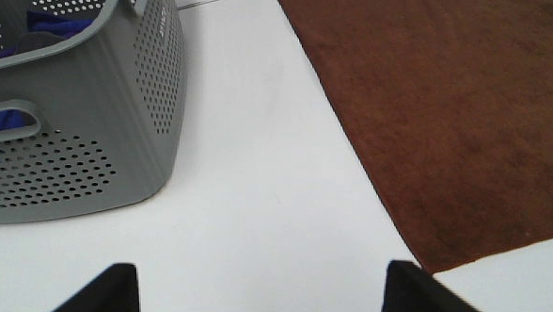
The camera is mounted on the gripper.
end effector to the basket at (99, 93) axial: 25.1 cm
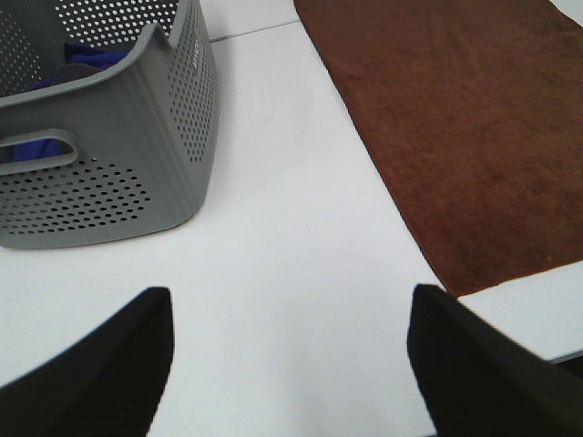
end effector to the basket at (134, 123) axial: 25.1 cm
